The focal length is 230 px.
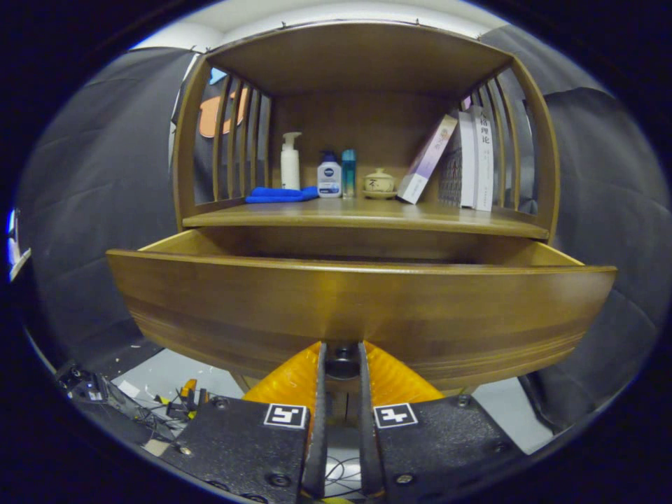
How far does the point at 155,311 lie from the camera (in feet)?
0.545

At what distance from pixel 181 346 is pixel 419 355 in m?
0.223

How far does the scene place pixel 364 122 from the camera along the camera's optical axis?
502mm

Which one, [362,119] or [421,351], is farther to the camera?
[362,119]

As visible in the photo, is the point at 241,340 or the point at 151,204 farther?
the point at 151,204

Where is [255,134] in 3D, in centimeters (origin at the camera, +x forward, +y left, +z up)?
(46.2, 19.4, 32.6)

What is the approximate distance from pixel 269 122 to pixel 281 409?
66.7 centimetres

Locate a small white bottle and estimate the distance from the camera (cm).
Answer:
(329, 175), 53.4 cm

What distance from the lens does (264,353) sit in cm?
15.7

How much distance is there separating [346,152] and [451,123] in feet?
0.848

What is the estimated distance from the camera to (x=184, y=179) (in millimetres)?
283

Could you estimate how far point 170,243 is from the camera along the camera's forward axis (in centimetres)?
24.5

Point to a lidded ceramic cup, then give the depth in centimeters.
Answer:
(379, 183), 48.6 centimeters

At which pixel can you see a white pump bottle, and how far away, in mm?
(290, 162), 498 mm

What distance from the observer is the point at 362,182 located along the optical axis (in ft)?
1.838

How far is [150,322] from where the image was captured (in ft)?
0.573

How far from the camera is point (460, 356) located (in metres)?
0.137

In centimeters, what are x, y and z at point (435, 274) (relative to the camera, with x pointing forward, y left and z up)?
(11.9, -5.6, -1.4)

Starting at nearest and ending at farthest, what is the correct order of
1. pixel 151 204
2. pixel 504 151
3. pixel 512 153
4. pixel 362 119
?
pixel 512 153 < pixel 504 151 < pixel 362 119 < pixel 151 204

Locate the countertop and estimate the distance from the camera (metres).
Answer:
[370, 215], 0.259 metres

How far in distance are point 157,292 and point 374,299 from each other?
0.602 ft

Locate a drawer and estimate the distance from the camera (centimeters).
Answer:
(361, 308), 13.1 centimeters

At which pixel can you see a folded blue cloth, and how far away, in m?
(280, 194), 0.465 m
